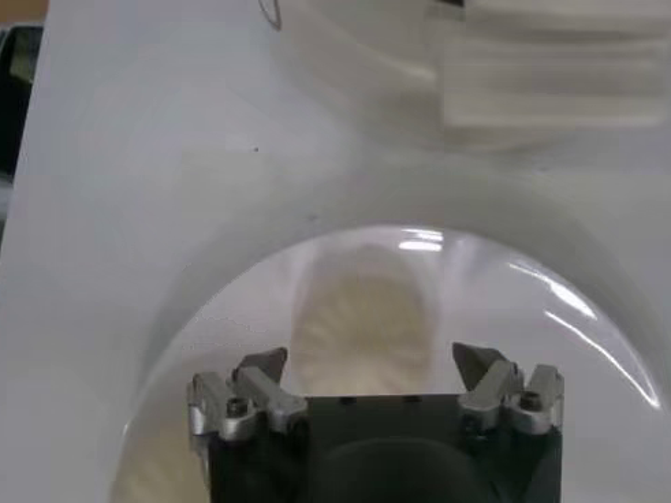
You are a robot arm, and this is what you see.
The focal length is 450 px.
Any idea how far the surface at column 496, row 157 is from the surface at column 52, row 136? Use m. 0.299m
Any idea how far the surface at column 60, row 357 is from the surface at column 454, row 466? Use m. 0.258m
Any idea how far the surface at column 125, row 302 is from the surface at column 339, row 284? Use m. 0.138m
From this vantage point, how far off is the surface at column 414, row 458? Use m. 0.133m
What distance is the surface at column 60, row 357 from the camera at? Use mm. 286mm
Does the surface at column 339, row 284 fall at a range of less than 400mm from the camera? Yes
